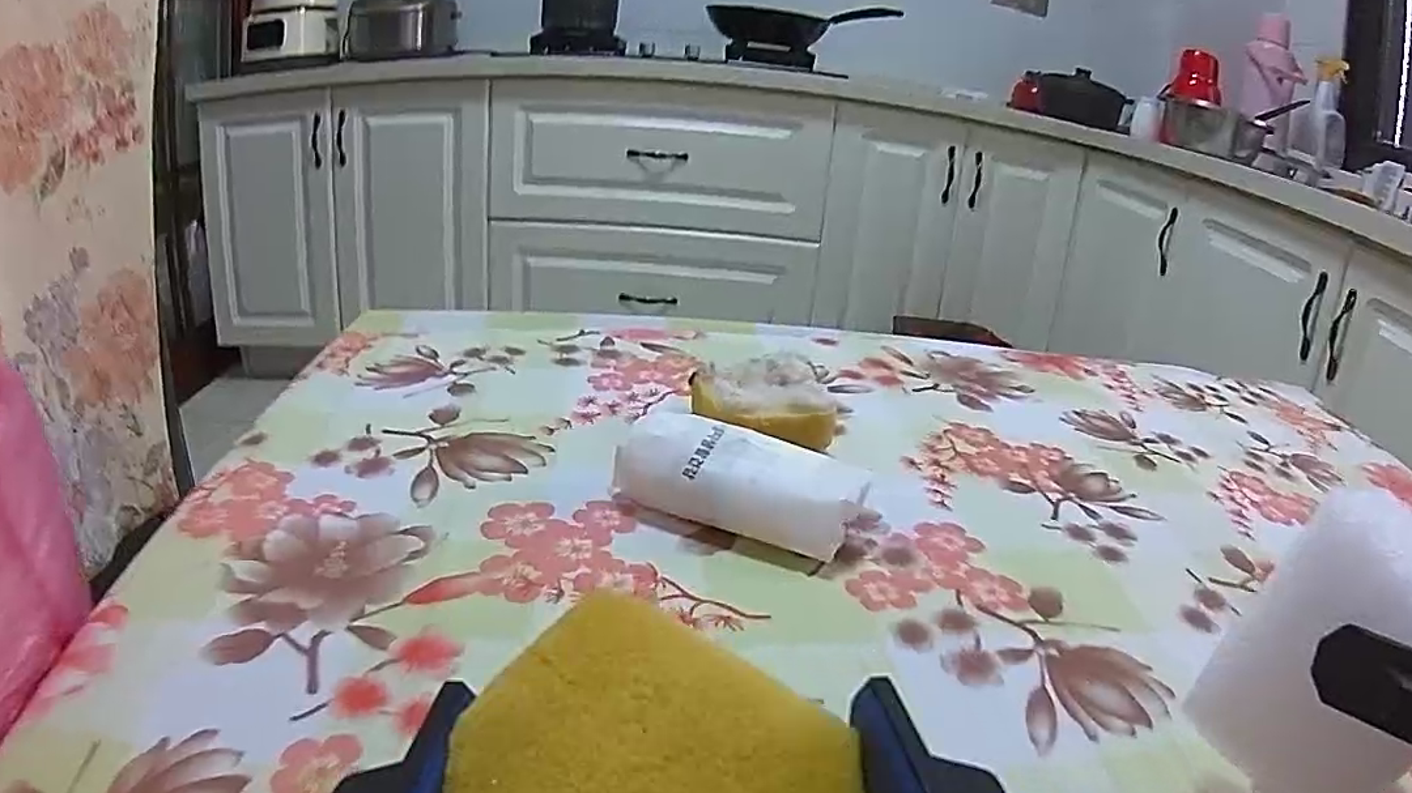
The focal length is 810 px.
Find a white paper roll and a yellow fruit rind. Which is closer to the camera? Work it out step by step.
White paper roll: pixel (739, 491), depth ≈ 29.3 cm
Yellow fruit rind: pixel (765, 406), depth ≈ 34.7 cm
Compare the depths: 29.3 < 34.7
Closer: white paper roll
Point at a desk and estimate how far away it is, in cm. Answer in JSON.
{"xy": [1131, 478], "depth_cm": 37.3}
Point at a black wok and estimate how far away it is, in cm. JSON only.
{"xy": [778, 24], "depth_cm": 162.9}
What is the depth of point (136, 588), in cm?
24.6
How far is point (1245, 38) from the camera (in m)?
1.296
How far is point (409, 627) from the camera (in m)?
0.246
